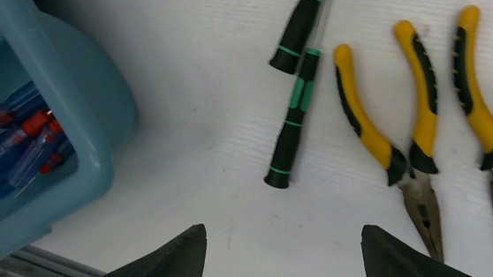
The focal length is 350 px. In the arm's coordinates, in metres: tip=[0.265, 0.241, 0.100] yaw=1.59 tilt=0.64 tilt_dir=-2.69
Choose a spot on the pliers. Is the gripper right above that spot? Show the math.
Pliers: at (411, 178)
Where the gripper would land: (329, 173)
Error right in the picture ≈ 0.056 m
Error up in the picture ≈ 0.002 m
Picture right, in the arm's axes = (cos(yaw), sin(yaw)) = (cos(1.59), sin(1.59)) = (-0.019, 1.000)
Picture up, in the arm's axes = (-sin(yaw), cos(yaw)) = (-1.000, -0.019)
Move = error right × picture right + error up × picture up = 0.056 × (-0.019, 1.000) + 0.002 × (-1.000, -0.019) = (-0.003, 0.056) m
Target = tip + move = (0.265, 0.241) + (-0.003, 0.056) = (0.262, 0.297) m
Distance to move = √((-0.003)² + 0.056²) = 0.056 m
Lined up (within 0.02 m)? 0.056 ≥ 0.02, so no
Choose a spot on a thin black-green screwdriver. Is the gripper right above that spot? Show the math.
Thin black-green screwdriver: at (289, 137)
Where the gripper would land: (329, 173)
Error right in the picture ≈ -0.026 m
Error up in the picture ≈ 0.028 m
Picture right, in the arm's axes = (cos(yaw), sin(yaw)) = (cos(1.59), sin(1.59)) = (-0.019, 1.000)
Picture up, in the arm's axes = (-sin(yaw), cos(yaw)) = (-1.000, -0.019)
Move = error right × picture right + error up × picture up = -0.026 × (-0.019, 1.000) + 0.028 × (-1.000, -0.019) = (-0.028, -0.027) m
Target = tip + move = (0.265, 0.241) + (-0.028, -0.027) = (0.237, 0.214) m
Distance to move = √((-0.028)² + (-0.027)²) = 0.039 m
Lined up (within 0.02 m)? 0.039 ≥ 0.02, so no
